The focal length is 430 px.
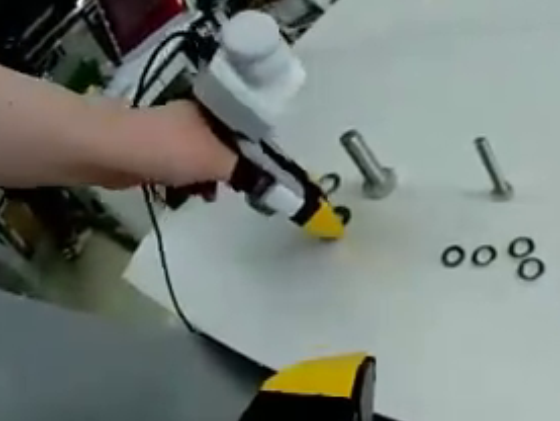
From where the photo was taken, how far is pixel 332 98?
0.589 m

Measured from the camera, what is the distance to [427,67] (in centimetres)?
49.5

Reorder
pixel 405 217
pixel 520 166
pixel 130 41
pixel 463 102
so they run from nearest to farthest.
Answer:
pixel 520 166 → pixel 405 217 → pixel 463 102 → pixel 130 41

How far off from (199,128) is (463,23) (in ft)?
1.404

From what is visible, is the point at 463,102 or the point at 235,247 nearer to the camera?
the point at 463,102

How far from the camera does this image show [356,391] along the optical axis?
9.5 centimetres

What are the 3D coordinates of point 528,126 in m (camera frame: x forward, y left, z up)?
(0.326, -0.217, 0.075)

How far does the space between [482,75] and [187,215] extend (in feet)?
1.483

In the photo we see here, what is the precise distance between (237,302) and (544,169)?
317 millimetres

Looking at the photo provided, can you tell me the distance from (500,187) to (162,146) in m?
0.255

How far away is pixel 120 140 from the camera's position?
283mm

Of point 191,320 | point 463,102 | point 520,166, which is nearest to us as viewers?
point 520,166

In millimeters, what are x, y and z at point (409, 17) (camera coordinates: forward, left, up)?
(636, -198, 321)

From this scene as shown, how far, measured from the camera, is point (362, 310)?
1.067 feet

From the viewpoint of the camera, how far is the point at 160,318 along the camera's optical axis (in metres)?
0.522

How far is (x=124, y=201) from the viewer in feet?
6.942

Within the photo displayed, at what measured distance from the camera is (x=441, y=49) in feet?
1.656

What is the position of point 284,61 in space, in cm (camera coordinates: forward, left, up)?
(28.8, 0.1, 10.1)

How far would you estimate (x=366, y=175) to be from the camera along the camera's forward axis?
1.256 ft

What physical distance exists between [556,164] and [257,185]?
237 mm

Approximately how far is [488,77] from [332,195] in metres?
0.213

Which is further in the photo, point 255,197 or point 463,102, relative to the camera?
point 463,102

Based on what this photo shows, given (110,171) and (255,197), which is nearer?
(110,171)
